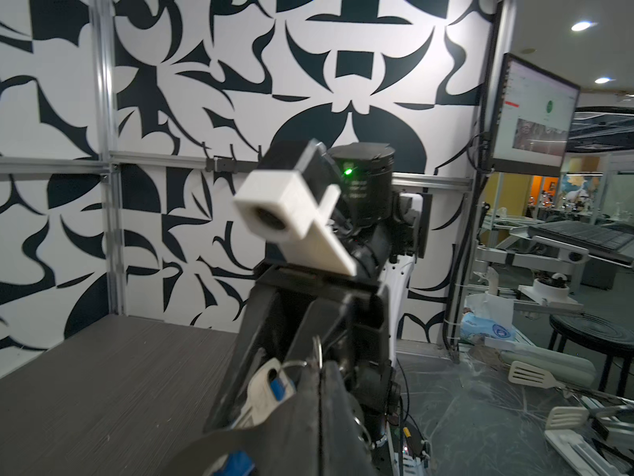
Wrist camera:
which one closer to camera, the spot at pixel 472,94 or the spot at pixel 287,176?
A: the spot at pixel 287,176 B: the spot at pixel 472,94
A

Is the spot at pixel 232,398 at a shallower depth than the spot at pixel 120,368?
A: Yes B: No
A

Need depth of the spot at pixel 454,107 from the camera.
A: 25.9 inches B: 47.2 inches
A

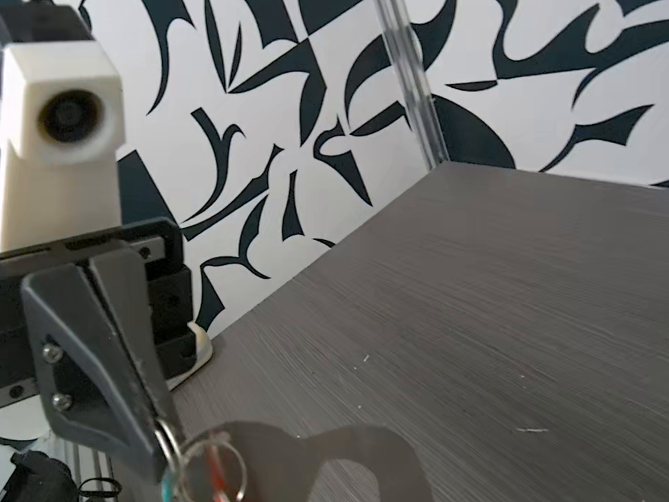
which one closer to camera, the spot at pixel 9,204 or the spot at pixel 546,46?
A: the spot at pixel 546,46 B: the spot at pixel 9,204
B

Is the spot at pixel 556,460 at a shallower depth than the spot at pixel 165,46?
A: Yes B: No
A

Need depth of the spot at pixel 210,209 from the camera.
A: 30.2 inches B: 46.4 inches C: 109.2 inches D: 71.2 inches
A

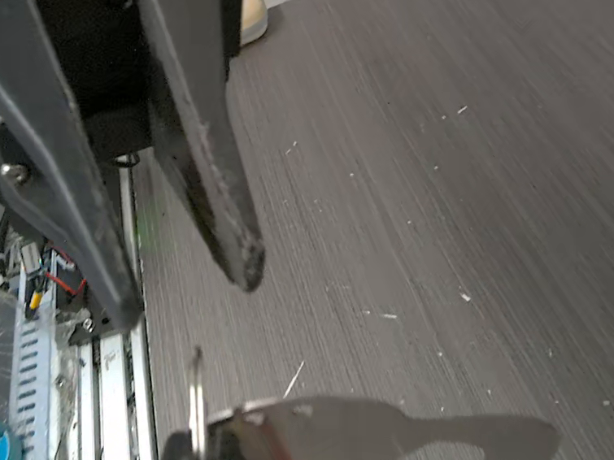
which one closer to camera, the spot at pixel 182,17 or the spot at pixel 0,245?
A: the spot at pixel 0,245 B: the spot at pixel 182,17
B

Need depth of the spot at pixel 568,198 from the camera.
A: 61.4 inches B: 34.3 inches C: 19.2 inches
C

